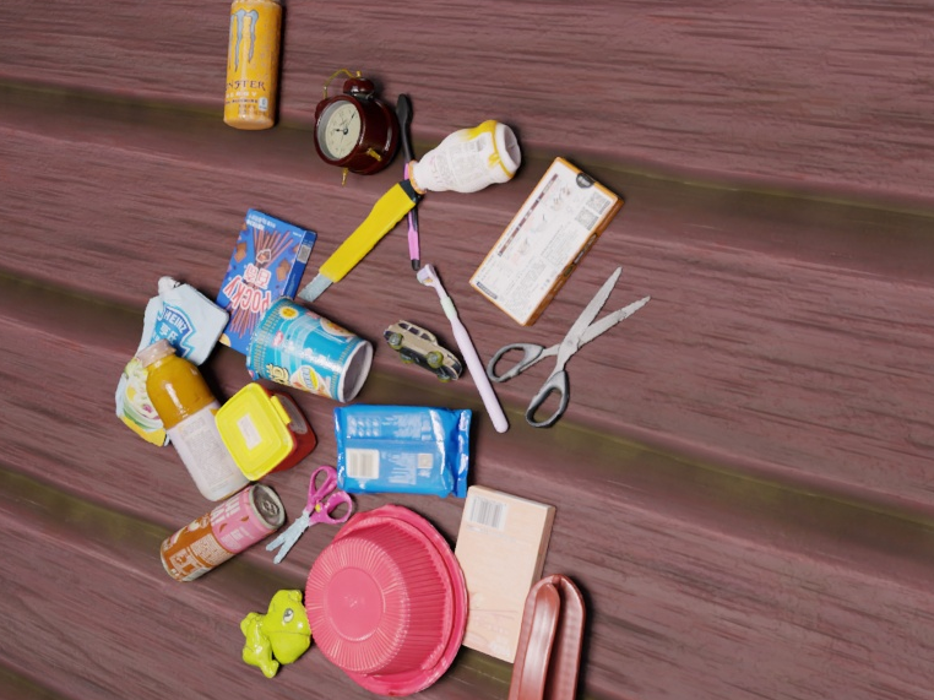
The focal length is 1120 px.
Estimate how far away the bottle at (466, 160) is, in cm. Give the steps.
Endpoints: (410, 179), (519, 144)
True size ≈ 11.5 cm
Size in pixels = √((519 − 410)² + (179 − 144)²) = 114 px
Distance = focal length × true size ÷ size in pixels = 1120 × 11.5 ÷ 114 = 113.0 cm
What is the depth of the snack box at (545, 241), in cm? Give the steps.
Endpoints: (592, 176), (499, 308)
True size ≈ 15.9 cm
Size in pixels = √((592 − 499)² + (308 − 176)²) = 161 px
Distance = focal length × true size ÷ size in pixels = 1120 × 15.9 ÷ 161 = 110.6 cm
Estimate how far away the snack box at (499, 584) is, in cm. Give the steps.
Endpoints: (512, 495), (479, 651)
True size ≈ 15.9 cm
Size in pixels = √((512 − 479)² + (651 − 495)²) = 159 px
Distance = focal length × true size ÷ size in pixels = 1120 × 15.9 ÷ 159 = 112.0 cm
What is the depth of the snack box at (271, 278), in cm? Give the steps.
Endpoints: (282, 220), (235, 350)
True size ≈ 15.7 cm
Size in pixels = √((282 − 235)² + (350 − 220)²) = 138 px
Distance = focal length × true size ÷ size in pixels = 1120 × 15.7 ÷ 138 = 127.4 cm
